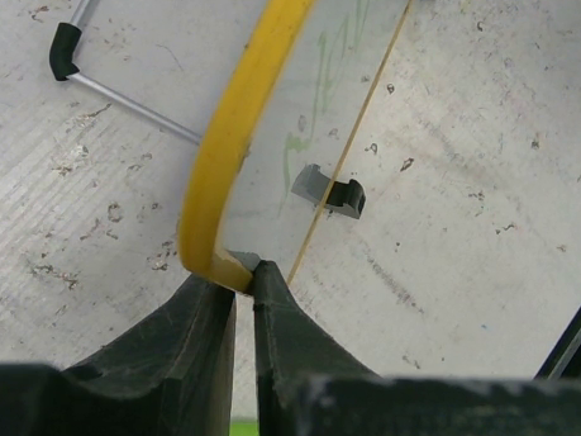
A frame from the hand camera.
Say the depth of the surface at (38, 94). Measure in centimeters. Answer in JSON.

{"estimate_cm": 25.0}

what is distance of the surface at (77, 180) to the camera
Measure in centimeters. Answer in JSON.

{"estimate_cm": 25.6}

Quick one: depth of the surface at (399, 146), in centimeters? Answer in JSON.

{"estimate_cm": 31.8}

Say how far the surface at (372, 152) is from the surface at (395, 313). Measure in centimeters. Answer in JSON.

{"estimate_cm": 9.2}

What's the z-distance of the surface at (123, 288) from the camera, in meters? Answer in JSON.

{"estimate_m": 0.263}

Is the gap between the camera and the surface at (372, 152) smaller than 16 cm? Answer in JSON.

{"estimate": false}

